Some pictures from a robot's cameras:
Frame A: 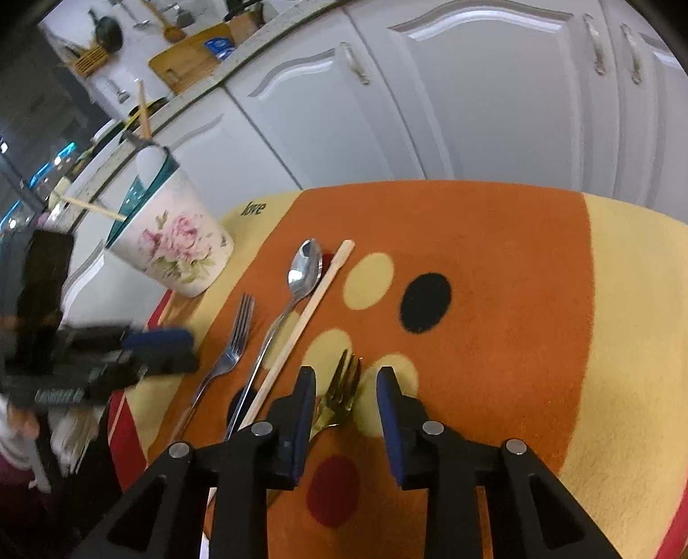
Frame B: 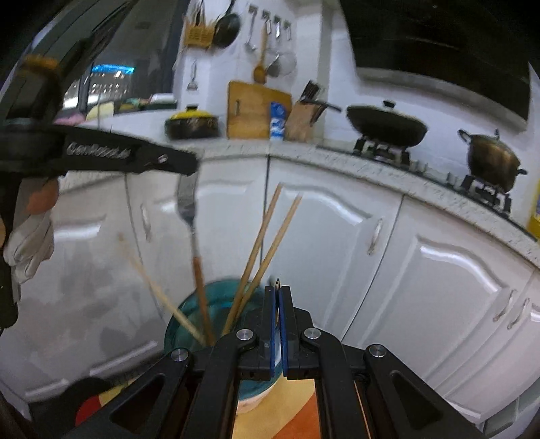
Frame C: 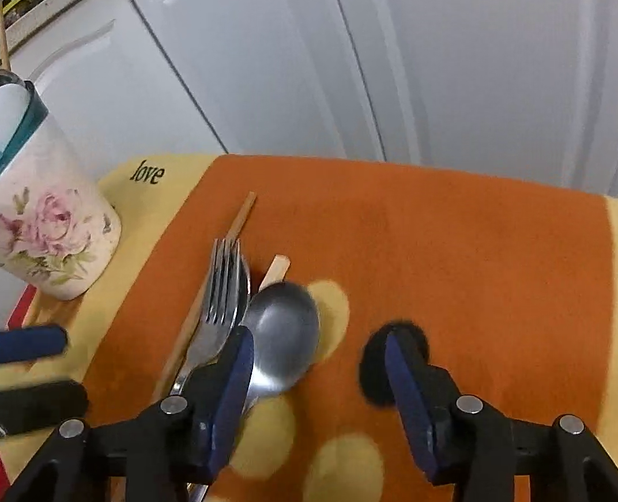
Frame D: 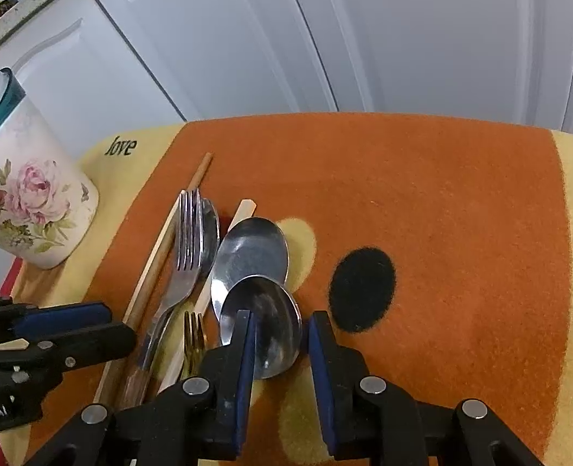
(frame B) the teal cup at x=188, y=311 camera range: 20 cm
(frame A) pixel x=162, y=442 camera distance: 17 cm
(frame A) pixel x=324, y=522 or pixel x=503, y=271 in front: Pixel x=324, y=522
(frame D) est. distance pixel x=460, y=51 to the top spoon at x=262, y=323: 51 cm
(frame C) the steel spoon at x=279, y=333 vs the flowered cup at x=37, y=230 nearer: The steel spoon
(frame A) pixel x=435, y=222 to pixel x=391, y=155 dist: 52 cm
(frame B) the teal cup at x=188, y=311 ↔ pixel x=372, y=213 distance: 48 cm
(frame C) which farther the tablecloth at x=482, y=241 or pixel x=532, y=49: Pixel x=532, y=49
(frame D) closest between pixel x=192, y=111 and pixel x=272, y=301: Pixel x=272, y=301
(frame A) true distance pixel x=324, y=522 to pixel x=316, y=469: 3 cm
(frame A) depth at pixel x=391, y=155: 61 cm
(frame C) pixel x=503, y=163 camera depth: 55 cm
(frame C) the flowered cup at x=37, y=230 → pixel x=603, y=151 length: 70 cm
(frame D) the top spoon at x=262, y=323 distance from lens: 12 cm
